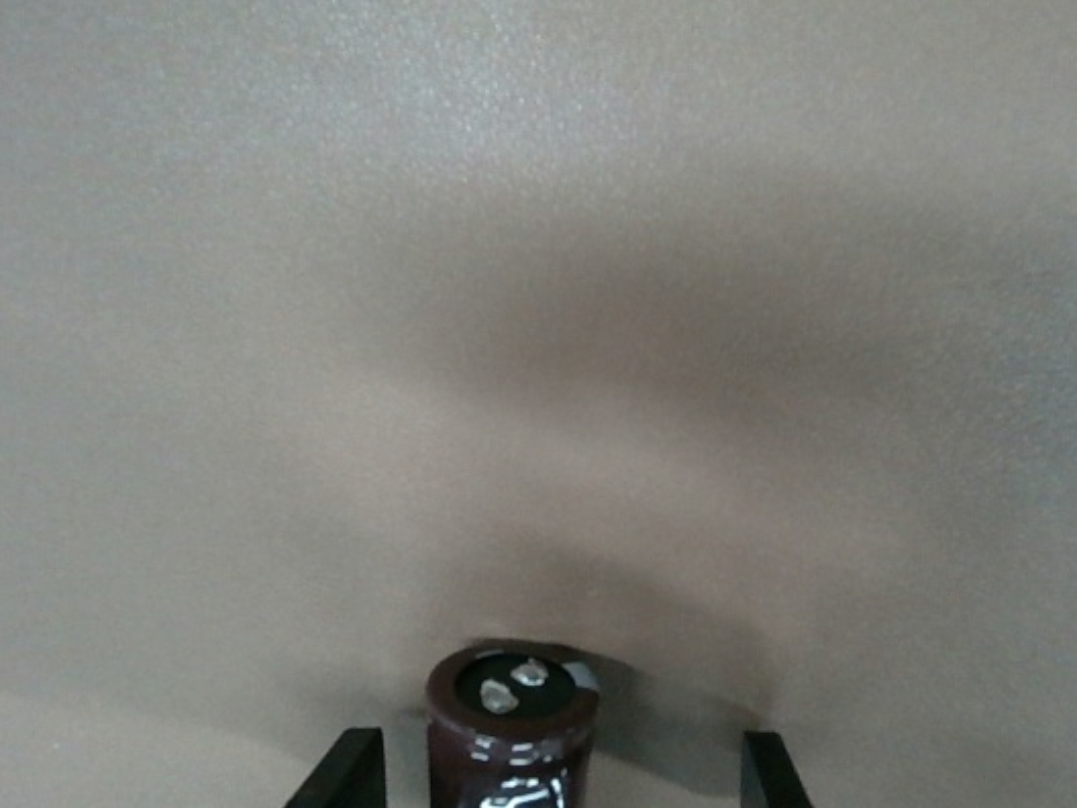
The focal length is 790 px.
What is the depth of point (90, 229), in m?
0.13
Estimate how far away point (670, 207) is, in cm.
12.4
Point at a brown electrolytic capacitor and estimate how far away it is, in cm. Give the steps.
Position in the image: (510, 704)
Endpoints: (431, 805), (580, 807)
Apparent span = √((580 - 431)² + (807 - 805)²) = 149 px
Physical span ≈ 2.5 cm
Distance = focal length × physical span / apparent span = 790 × 2.5 / 149 = 13.3 cm
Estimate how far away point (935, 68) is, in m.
0.12
